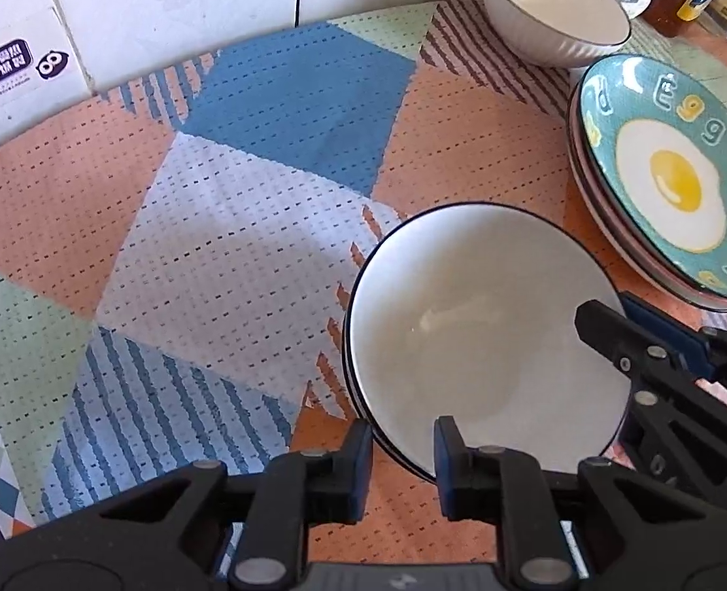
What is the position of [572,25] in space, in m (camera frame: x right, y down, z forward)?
(0.165, -0.222, 0.328)

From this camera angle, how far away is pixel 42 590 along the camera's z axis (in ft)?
0.155

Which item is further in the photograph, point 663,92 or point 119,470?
point 663,92

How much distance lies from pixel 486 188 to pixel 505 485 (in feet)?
0.795

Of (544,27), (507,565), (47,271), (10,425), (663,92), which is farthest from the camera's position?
(663,92)

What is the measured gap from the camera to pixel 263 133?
288 millimetres

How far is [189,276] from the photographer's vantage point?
0.254 meters

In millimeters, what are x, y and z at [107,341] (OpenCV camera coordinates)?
(-138, 23, 237)

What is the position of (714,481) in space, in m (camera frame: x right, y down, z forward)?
(0.095, 0.050, 0.101)

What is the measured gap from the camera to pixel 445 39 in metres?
0.332

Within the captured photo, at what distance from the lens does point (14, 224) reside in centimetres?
24.4

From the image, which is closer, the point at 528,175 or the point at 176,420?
the point at 176,420

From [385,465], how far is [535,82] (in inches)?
11.61

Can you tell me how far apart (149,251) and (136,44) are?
140mm

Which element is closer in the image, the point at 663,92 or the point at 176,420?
the point at 176,420

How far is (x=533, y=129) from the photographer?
0.317 metres

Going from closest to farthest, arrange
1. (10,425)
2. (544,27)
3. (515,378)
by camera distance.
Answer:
1. (515,378)
2. (10,425)
3. (544,27)

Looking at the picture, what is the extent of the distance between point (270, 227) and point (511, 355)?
0.149m

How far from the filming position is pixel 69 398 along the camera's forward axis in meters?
0.224

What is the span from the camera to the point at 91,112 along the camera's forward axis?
0.263 meters

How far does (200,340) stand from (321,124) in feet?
0.496

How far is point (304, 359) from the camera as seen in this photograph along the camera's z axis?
0.249m

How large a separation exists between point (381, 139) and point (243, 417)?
7.20 inches
